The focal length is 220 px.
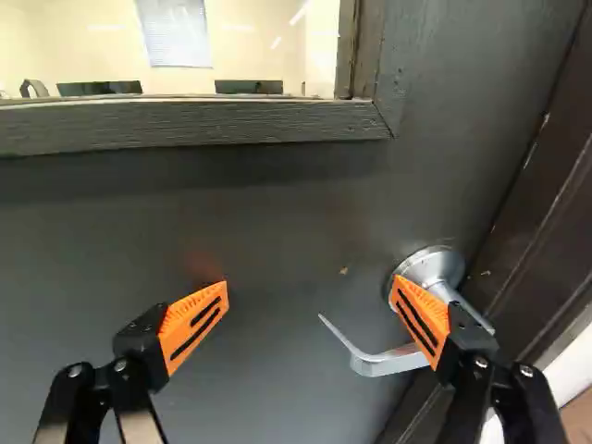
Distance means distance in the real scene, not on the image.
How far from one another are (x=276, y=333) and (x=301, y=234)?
0.119 meters

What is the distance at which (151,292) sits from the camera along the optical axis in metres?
0.168

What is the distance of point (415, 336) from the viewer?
0.146 metres

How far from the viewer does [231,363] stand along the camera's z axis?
0.233 metres

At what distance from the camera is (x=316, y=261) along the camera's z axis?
19.2 cm

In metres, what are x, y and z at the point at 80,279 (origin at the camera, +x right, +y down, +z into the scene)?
(-0.155, 0.033, 0.151)

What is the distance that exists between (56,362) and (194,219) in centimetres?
18.2

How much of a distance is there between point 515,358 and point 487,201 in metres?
0.167

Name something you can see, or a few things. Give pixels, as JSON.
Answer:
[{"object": "handle", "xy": [379, 360]}]

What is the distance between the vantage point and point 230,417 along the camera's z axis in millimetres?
292

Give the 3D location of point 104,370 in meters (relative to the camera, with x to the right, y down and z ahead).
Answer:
(-0.095, 0.065, 0.102)

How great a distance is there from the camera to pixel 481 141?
0.170m

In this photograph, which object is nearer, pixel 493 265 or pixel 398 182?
pixel 398 182

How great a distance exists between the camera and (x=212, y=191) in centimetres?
14.2

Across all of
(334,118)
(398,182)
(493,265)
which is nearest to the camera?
(334,118)

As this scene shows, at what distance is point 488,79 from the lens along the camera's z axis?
14.7 cm

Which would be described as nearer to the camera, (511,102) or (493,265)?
(511,102)

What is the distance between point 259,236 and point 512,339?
277mm
